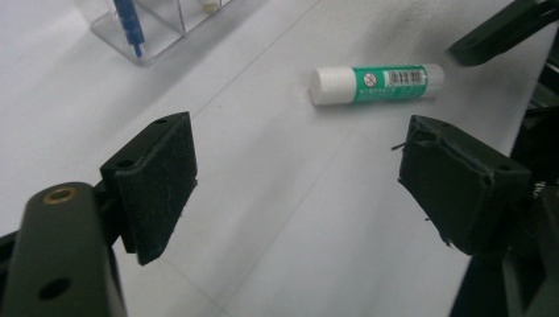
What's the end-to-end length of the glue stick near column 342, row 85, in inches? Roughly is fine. About 4 in.
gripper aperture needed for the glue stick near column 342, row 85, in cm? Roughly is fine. It's about 2 cm across.
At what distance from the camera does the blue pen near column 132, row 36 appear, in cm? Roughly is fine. Its depth is about 19 cm.
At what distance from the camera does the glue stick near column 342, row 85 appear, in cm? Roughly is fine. Depth: 20 cm.
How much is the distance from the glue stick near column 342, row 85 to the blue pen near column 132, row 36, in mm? 145 mm
